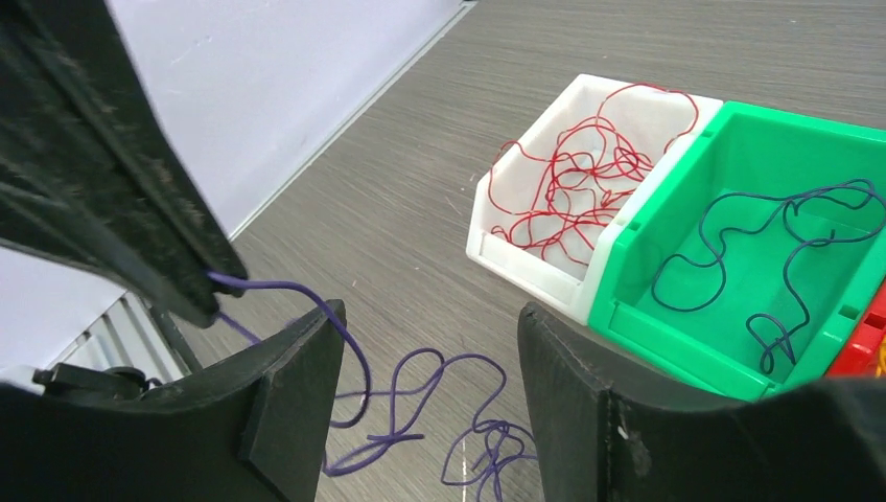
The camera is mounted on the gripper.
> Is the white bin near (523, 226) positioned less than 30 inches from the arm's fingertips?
Yes.
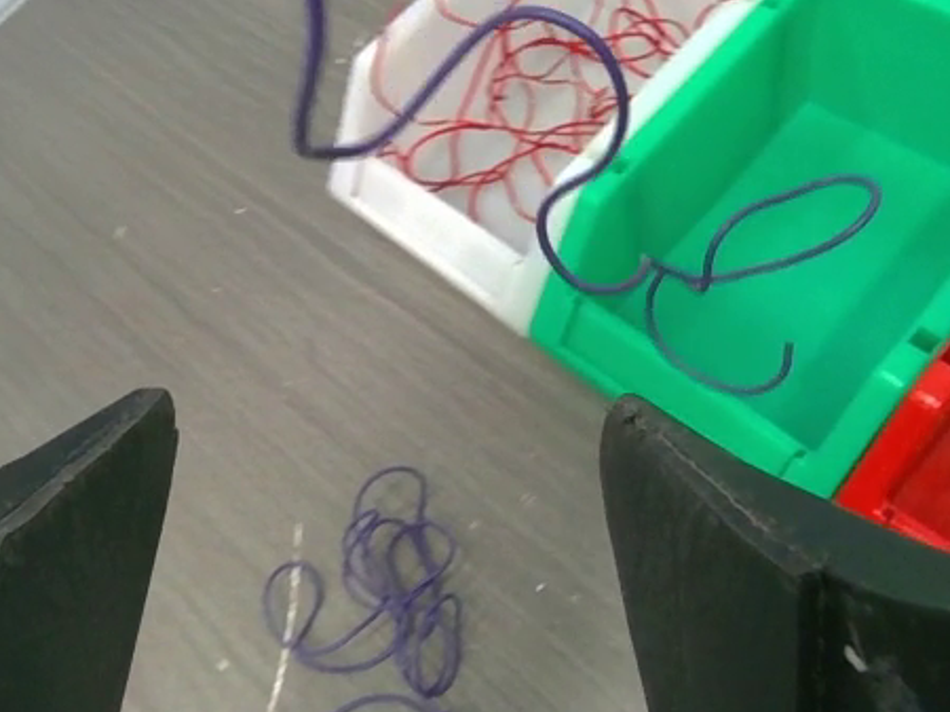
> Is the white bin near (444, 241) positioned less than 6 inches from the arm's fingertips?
No.
